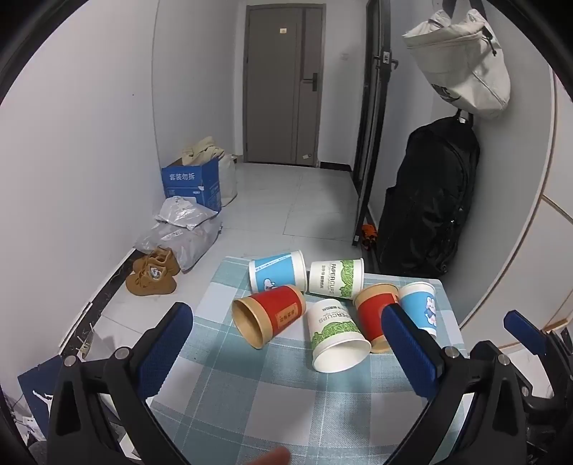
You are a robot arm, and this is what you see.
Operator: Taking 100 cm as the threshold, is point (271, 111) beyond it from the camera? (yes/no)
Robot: Yes.
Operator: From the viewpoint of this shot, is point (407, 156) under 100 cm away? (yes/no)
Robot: Yes.
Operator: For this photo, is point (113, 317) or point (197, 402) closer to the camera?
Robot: Point (197, 402).
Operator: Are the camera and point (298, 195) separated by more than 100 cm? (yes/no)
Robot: Yes.
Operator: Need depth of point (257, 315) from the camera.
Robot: 24.1 cm.
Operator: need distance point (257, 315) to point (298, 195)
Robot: 156.7 cm.
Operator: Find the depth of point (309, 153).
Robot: 232.5 cm.
